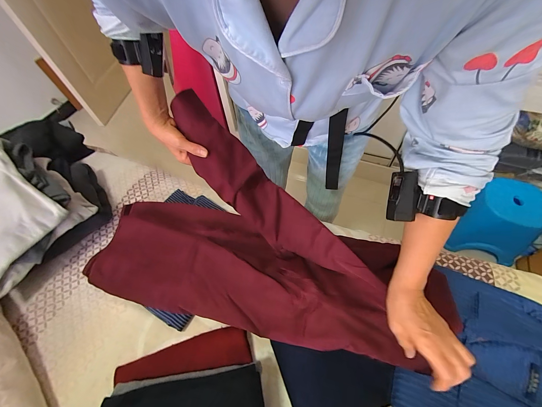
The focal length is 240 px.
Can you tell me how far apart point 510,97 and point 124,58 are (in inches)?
20.55

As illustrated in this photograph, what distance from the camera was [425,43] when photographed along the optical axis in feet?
0.665

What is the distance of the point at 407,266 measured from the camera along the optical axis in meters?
0.354

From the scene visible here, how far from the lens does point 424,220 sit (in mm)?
340

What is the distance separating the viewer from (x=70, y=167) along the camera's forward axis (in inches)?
27.02

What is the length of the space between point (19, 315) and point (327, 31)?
813 mm

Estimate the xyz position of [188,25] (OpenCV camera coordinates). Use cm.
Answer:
(-8.6, -18.6, 24.9)

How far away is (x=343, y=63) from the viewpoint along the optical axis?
231mm

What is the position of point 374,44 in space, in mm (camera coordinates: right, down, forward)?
(91, -139, 209)

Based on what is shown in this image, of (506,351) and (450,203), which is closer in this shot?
(450,203)

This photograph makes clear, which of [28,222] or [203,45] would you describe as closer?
[203,45]

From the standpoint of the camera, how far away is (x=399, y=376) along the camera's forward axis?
418mm

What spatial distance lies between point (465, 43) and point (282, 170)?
1.733 feet

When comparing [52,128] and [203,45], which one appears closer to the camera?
[203,45]

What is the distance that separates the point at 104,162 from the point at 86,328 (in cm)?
54.4

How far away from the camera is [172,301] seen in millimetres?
501

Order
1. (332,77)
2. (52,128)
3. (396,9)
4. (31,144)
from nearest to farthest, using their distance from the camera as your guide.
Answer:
(396,9) → (332,77) → (31,144) → (52,128)

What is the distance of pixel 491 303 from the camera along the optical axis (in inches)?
17.73

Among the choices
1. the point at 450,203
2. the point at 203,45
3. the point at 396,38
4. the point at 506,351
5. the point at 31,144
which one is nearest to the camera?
the point at 396,38

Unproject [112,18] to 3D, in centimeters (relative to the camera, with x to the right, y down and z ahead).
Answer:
(-24.4, -28.4, 36.6)

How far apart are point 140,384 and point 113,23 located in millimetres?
595

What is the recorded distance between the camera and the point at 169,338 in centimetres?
50.9

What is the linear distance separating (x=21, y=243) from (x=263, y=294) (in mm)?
518
